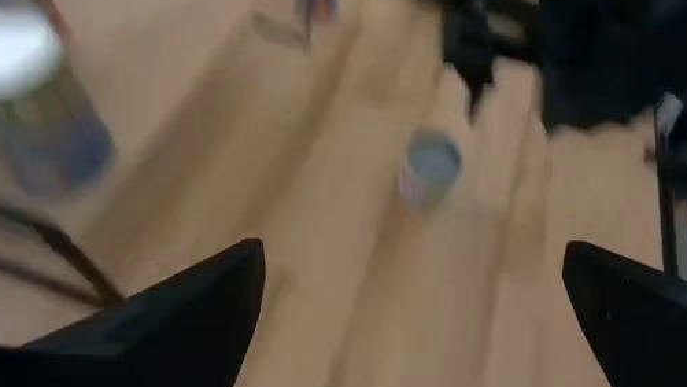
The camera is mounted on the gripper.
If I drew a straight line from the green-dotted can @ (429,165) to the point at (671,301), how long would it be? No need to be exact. 410 millimeters
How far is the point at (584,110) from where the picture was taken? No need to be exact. 274 millimeters
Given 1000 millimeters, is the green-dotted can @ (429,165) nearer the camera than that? yep
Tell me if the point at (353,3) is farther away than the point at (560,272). yep
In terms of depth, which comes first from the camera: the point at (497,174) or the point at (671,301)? the point at (671,301)
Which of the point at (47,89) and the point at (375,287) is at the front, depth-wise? the point at (47,89)
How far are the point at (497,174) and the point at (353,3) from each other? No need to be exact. 347 millimeters
